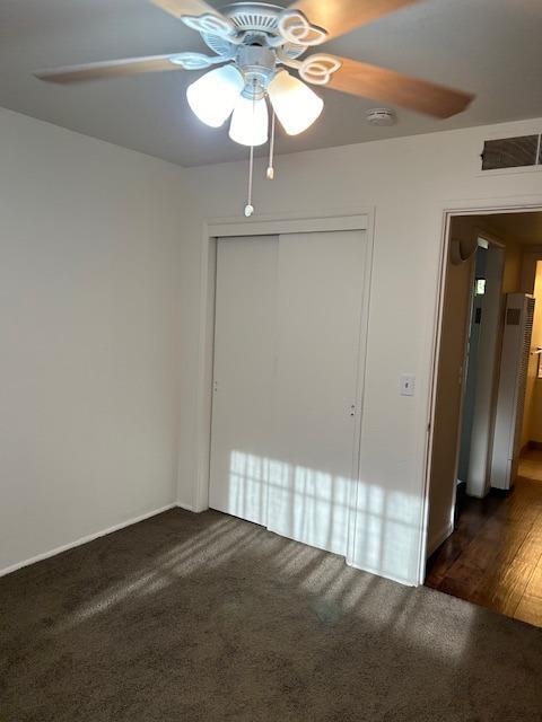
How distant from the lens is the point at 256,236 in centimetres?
361

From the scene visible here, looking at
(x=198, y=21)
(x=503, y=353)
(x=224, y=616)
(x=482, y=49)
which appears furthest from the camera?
(x=503, y=353)

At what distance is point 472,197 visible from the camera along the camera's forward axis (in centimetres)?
267

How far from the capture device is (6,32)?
6.10 feet

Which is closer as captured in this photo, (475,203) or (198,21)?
(198,21)

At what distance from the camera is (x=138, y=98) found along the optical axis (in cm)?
243

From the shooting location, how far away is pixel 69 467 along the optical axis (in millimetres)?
3229

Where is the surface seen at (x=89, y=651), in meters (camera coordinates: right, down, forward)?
(-0.79, 1.27, 2.32)

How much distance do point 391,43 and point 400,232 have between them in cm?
122

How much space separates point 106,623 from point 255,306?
210 cm

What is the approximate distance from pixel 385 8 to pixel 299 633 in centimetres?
248

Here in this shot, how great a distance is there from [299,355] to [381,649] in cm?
168

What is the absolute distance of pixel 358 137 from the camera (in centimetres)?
286

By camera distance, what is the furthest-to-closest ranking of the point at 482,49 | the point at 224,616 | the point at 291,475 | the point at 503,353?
1. the point at 503,353
2. the point at 291,475
3. the point at 224,616
4. the point at 482,49

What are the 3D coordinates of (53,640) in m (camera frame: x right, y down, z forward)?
(-0.98, 1.26, 2.38)

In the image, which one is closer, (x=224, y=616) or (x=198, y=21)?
(x=198, y=21)

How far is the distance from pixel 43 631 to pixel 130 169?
2.65 metres

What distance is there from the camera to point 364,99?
90.6 inches

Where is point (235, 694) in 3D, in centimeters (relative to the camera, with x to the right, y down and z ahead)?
(-14, 133, 211)

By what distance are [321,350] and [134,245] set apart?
141cm

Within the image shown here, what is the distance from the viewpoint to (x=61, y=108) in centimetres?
265

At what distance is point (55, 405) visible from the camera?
3.11 m

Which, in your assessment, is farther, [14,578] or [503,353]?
[503,353]
